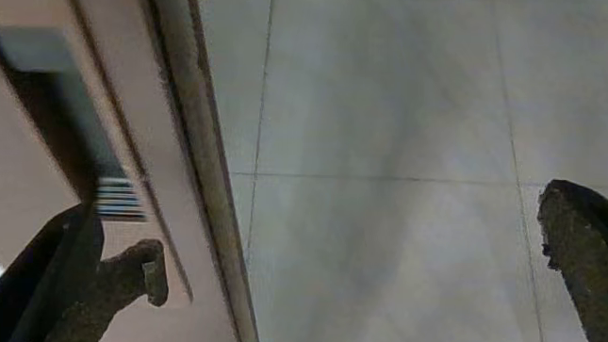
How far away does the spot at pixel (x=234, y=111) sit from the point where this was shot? The spot at pixel (x=234, y=111) sits about 153.6 centimetres away.
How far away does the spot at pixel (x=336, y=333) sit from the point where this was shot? The spot at pixel (x=336, y=333) sits about 126.7 centimetres away.
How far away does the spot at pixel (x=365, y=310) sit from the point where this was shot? The spot at pixel (x=365, y=310) sits about 129.0 centimetres away.
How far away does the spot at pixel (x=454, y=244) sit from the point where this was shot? The spot at pixel (x=454, y=244) sits about 136.8 centimetres away.
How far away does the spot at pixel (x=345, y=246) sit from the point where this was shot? The spot at pixel (x=345, y=246) sits about 136.3 centimetres away.
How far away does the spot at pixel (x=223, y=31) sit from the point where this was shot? The spot at pixel (x=223, y=31) sits about 166.4 centimetres away.
